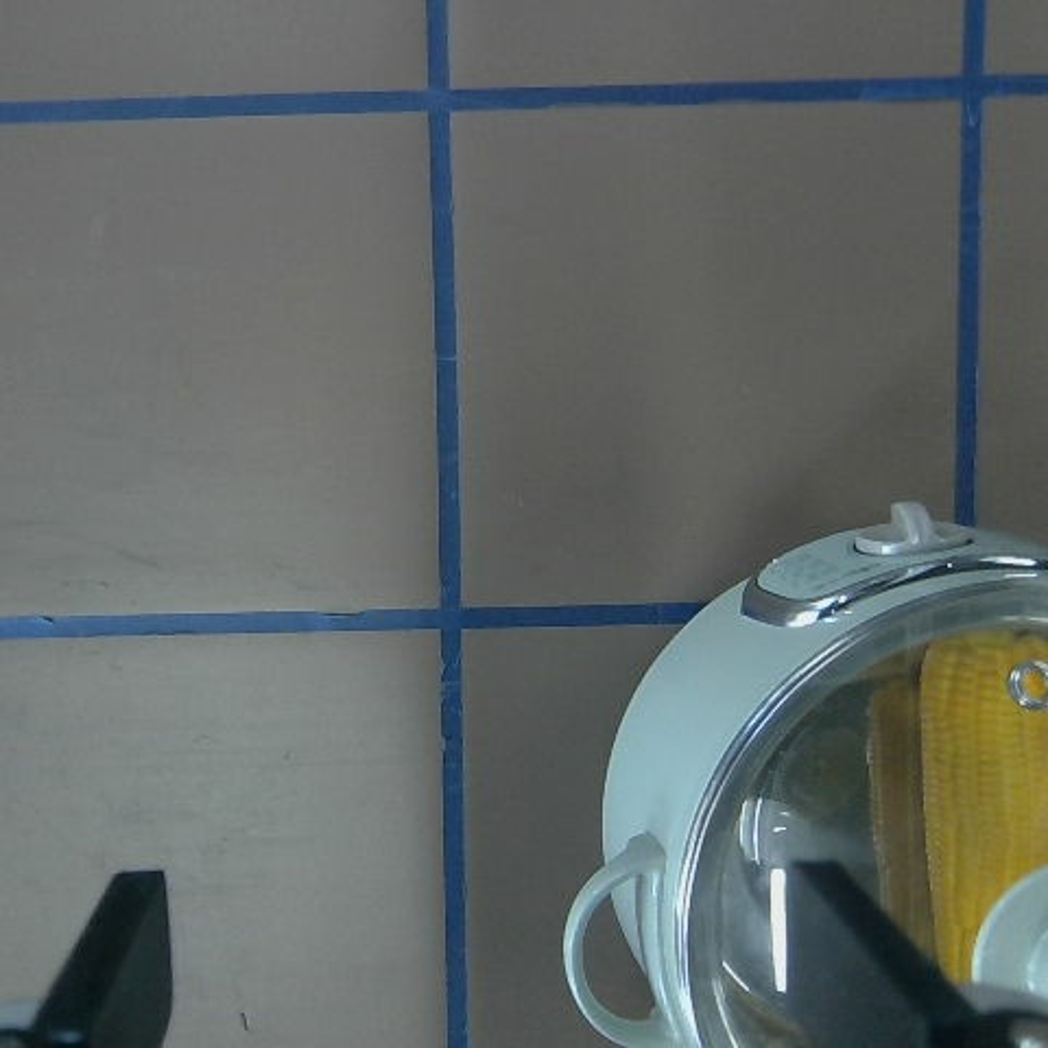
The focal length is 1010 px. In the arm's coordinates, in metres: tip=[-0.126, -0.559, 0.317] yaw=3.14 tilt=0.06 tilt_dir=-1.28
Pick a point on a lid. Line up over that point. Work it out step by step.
Lid: at (915, 758)
Going straight down, the gripper lands at: (429, 617)
Offset right in the image: about 0.196 m
Offset up in the image: about -0.050 m
Image right, in the arm's axes = (cos(yaw), sin(yaw)) = (cos(3.14), sin(3.14)) = (-1.000, 0.002)
Image up, in the arm's axes = (-sin(yaw), cos(yaw)) = (-0.002, -1.000)
Move = offset right * image right + offset up * image up = 0.196 * (-1.000, 0.002) + (-0.050) * (-0.002, -1.000) = (-0.196, 0.050) m
Goal = tip + move = (-0.126, -0.559) + (-0.196, 0.050) = (-0.322, -0.509) m
Distance to move = sqrt((-0.196)^2 + 0.050^2) = 0.202 m
Already lined up (within 0.02 m)? 0.202 >= 0.02, so no
